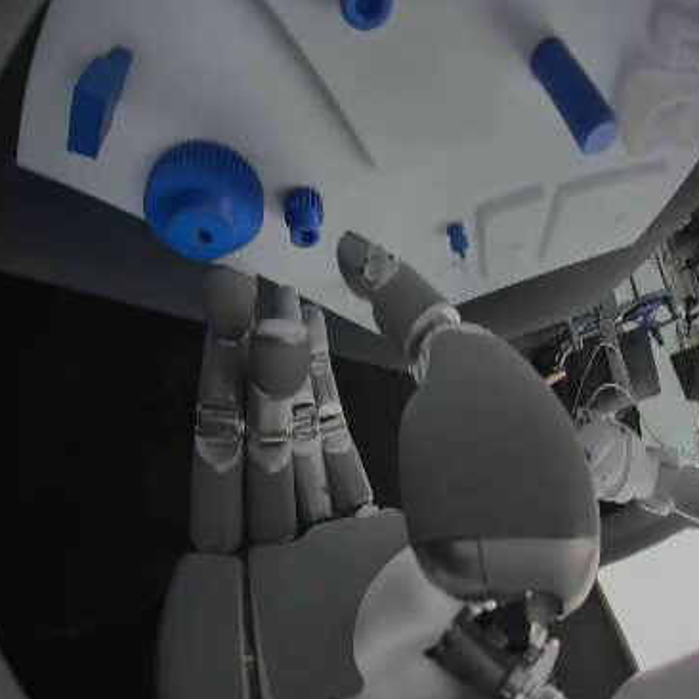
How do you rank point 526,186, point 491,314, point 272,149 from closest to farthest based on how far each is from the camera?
point 272,149
point 526,186
point 491,314

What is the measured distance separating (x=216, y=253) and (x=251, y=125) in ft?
0.187

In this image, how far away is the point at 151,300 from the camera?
19.5 cm

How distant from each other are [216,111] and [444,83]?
0.090 metres

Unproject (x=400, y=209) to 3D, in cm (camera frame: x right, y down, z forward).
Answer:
(3.1, -7.3, 15.5)

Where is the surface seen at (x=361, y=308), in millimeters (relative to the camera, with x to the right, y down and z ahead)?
(13, -36, 284)

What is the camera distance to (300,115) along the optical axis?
93 millimetres

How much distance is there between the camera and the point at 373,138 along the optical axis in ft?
0.325

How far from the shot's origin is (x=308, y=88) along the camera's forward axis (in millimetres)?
83

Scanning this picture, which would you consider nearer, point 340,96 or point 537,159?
point 340,96

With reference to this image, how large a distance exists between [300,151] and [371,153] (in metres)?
0.033

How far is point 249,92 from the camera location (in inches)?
3.11

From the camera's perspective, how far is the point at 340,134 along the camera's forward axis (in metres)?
0.104

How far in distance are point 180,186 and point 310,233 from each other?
6.9 cm

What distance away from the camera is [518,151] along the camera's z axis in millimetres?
108

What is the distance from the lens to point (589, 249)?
0.668 feet

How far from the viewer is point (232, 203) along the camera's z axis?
0.107 meters

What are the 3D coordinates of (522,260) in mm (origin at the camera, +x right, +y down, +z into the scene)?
(177, -77, 223)

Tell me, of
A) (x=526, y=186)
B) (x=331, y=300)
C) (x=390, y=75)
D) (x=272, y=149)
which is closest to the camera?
(x=390, y=75)

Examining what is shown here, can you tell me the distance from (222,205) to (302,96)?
2.01 inches

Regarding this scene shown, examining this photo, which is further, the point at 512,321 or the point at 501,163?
the point at 512,321

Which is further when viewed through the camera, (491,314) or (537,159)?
(491,314)
